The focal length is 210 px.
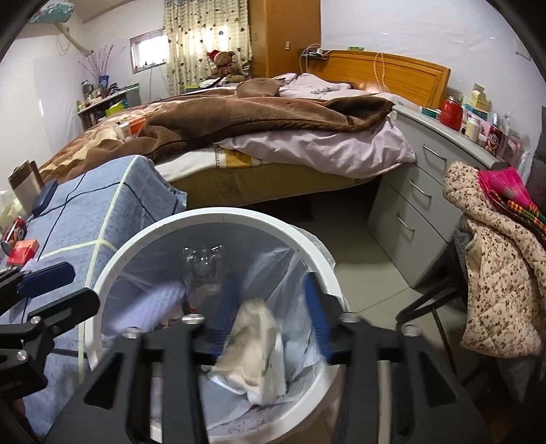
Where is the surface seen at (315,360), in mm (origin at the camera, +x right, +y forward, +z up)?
(37, 137, -103)

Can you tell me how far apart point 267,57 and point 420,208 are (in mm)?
1752

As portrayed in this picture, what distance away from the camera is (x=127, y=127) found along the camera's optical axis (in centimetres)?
64.7

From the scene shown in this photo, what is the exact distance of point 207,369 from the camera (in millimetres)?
223

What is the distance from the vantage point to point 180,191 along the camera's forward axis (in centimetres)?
56.1

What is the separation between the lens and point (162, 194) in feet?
1.50

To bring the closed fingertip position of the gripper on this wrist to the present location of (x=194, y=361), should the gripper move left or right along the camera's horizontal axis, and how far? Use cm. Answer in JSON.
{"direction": "left", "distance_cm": 2.6}

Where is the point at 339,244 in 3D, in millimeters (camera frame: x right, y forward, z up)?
(294, 833, -68)

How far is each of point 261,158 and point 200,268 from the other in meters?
0.45

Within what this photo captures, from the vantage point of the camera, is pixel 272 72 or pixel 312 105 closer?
pixel 312 105

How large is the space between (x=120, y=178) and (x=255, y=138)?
14.99 inches

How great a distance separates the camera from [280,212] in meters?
0.96

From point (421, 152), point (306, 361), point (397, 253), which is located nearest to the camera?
point (306, 361)

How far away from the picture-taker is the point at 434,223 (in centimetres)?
50.3

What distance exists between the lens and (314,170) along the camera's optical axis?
63.0 centimetres

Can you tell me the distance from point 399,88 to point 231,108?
0.88 meters

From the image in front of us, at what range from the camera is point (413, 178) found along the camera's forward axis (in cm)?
55.3

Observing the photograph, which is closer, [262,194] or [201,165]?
[201,165]

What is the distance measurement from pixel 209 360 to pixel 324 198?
104.5cm

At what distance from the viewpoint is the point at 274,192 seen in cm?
66.7

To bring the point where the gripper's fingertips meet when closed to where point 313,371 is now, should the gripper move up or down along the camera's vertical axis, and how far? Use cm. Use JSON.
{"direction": "down", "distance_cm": 7.0}

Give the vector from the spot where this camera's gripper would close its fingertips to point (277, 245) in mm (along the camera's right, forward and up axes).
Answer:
(9, 86, 18)

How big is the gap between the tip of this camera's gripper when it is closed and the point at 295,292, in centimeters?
9.2

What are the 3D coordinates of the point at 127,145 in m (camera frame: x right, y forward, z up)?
(-0.468, 0.548, 0.273)

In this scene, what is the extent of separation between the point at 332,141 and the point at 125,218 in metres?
0.57

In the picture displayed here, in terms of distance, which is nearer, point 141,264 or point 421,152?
point 141,264

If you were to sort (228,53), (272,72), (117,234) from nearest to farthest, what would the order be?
(117,234) → (272,72) → (228,53)
